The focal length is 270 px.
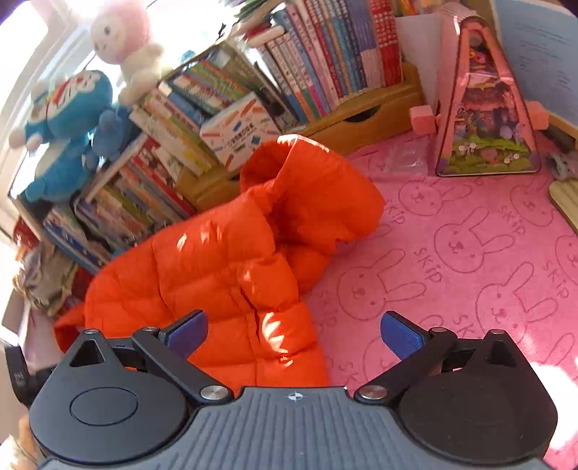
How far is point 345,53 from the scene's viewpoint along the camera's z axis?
1.213 ft

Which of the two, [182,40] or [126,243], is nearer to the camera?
[182,40]

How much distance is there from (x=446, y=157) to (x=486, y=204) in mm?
89

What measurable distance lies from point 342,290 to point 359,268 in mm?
36

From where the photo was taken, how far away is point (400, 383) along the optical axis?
0.187ft

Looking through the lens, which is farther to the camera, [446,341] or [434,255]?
[434,255]

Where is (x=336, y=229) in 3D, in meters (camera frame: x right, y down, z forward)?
(0.047, -0.019, 0.303)

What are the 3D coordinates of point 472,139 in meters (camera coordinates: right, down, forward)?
(0.242, -0.145, 0.286)

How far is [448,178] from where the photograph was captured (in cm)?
34.7

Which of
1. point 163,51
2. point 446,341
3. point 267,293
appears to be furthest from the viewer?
point 163,51

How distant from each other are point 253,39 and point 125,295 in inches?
17.64

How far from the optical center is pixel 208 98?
43.0 centimetres

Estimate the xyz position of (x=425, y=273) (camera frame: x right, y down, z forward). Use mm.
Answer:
(157, 33, 296)

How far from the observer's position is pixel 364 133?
17.52 inches

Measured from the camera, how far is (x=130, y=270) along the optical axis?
35.4cm

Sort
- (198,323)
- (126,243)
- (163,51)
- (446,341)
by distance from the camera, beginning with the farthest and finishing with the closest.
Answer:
(126,243)
(163,51)
(198,323)
(446,341)

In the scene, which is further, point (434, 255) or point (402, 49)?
point (402, 49)

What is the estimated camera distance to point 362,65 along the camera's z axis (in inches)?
15.32

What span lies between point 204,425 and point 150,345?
0.04 meters

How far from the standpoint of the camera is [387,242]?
0.35 metres

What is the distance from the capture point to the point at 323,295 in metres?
0.35

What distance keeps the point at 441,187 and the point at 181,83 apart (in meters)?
0.48

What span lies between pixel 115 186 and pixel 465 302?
65.8 centimetres
